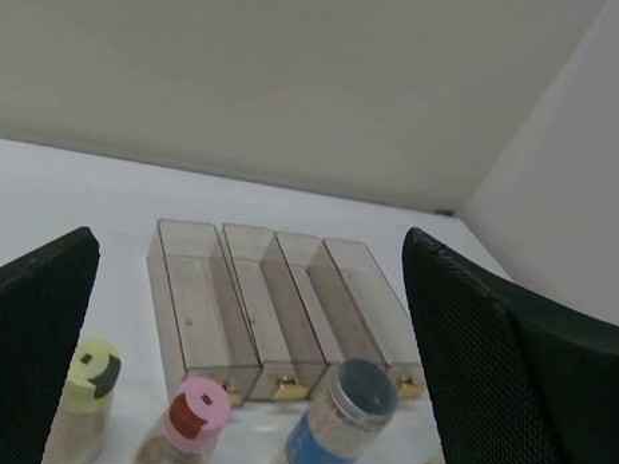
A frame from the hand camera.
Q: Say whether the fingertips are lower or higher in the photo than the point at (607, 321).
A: Higher.
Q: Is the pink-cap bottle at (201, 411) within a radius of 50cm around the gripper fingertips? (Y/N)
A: Y.
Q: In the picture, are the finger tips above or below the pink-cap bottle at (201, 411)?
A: Above.
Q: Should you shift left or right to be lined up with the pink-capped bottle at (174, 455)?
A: left
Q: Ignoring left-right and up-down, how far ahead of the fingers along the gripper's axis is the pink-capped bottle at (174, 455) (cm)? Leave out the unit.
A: 0.9
